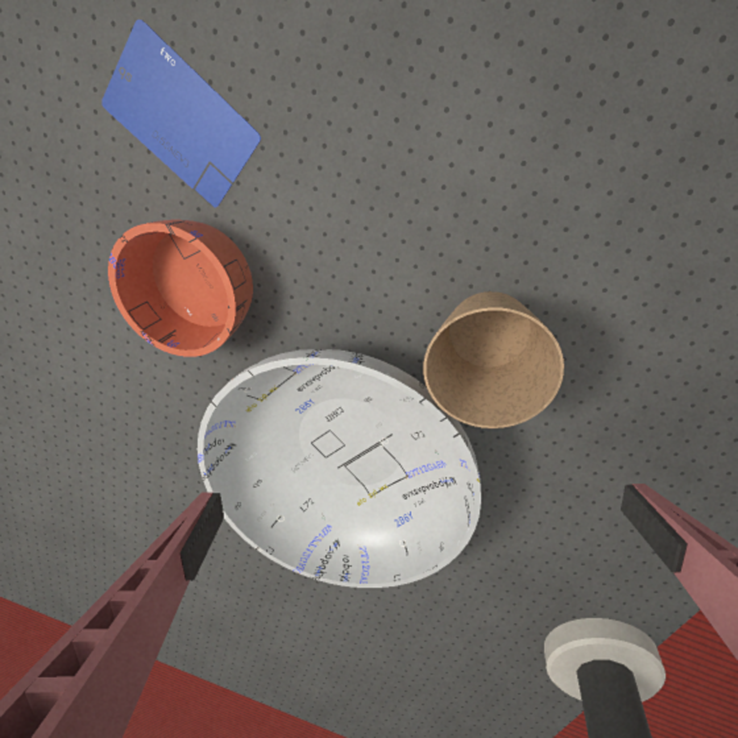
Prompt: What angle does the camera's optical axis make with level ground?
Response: 60 degrees.

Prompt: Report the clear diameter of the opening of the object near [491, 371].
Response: 7 cm.

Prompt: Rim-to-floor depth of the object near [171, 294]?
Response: 3 cm.

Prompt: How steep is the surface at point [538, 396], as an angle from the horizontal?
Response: 81 degrees.

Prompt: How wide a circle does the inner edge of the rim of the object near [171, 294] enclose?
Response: 7 cm.

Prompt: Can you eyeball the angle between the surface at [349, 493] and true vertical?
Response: 70 degrees.

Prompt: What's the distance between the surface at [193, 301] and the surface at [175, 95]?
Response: 12 cm.

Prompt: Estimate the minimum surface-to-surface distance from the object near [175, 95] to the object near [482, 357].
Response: 15 cm.

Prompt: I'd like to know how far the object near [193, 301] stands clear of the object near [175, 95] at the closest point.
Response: 1 cm.

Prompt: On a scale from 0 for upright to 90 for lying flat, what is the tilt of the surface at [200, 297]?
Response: 90 degrees.

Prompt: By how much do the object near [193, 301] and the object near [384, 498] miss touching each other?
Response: 2 cm.

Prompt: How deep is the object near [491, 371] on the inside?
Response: 5 cm.

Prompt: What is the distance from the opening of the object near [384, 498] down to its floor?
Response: 5 cm.

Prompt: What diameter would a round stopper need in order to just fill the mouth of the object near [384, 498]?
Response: 18 cm.

